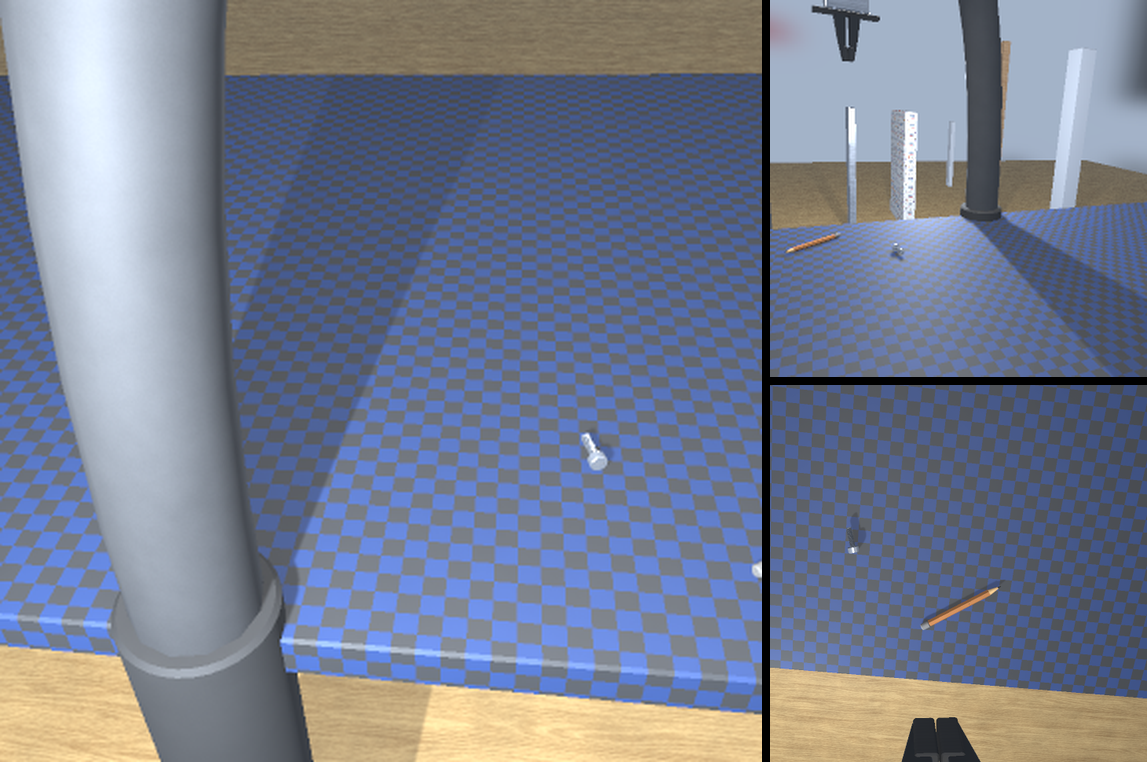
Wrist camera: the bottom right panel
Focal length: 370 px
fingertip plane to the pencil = 0.27 m
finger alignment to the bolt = 0.06 m to the left / 0.02 m up
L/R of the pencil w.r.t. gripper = Right
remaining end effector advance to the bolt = 0.27 m
